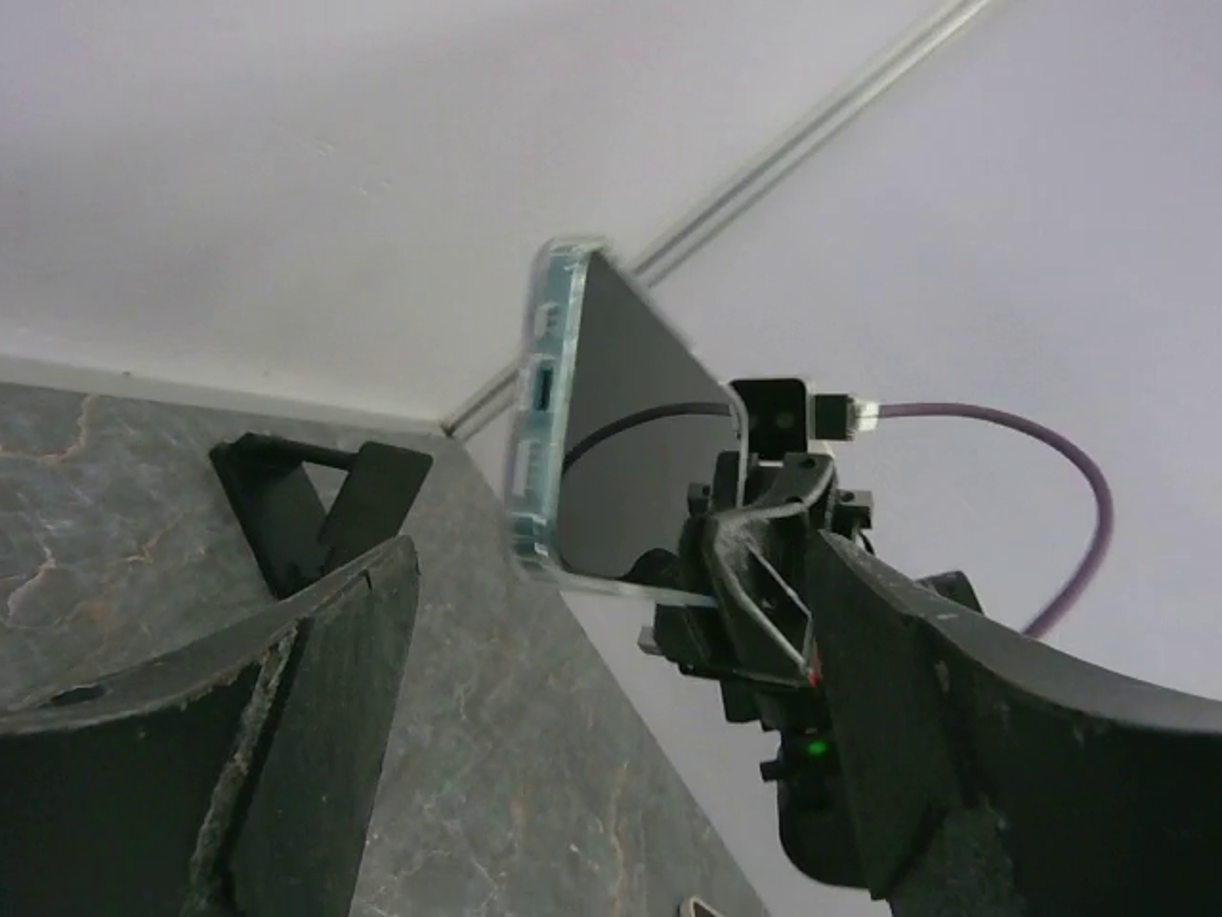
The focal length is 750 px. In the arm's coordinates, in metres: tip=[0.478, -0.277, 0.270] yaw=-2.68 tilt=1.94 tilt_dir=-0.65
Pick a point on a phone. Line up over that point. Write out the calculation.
Phone: at (621, 419)
Going straight down, the gripper lands at: (579, 582)
Error right in the image ~ -0.013 m (measured in the arm's xy plane; from this camera angle, the point appears right of the landing spot)
Error up in the image ~ 0.037 m
Image right, in the arm's axes = (cos(yaw), sin(yaw)) = (cos(-2.68), sin(-2.68)) = (-0.895, -0.445)
Image up, in the arm's axes = (-sin(yaw), cos(yaw)) = (0.445, -0.895)
Move = error right * image right + error up * image up = -0.013 * (-0.895, -0.445) + 0.037 * (0.445, -0.895) = (0.028, -0.027) m
New position = tip + move = (0.478, -0.277) + (0.028, -0.027) = (0.506, -0.304) m
Length of the move = sqrt(0.028**2 + (-0.027)**2) = 0.039 m
Lined up already (within 0.02 m)? 0.039 >= 0.02, so no
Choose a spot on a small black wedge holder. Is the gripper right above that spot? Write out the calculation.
Small black wedge holder: at (298, 539)
Going straight down, the gripper lands at: (579, 582)
Error right in the image ~ -0.044 m
Error up in the image ~ 0.296 m
Image right, in the arm's axes = (cos(yaw), sin(yaw)) = (cos(-2.68), sin(-2.68)) = (-0.895, -0.445)
Image up, in the arm's axes = (-sin(yaw), cos(yaw)) = (0.445, -0.895)
Move = error right * image right + error up * image up = -0.044 * (-0.895, -0.445) + 0.296 * (0.445, -0.895) = (0.171, -0.245) m
New position = tip + move = (0.478, -0.277) + (0.171, -0.245) = (0.649, -0.522) m
Length of the move = sqrt(0.171**2 + (-0.245)**2) = 0.299 m
Lined up (within 0.02 m)? 0.299 >= 0.02, so no
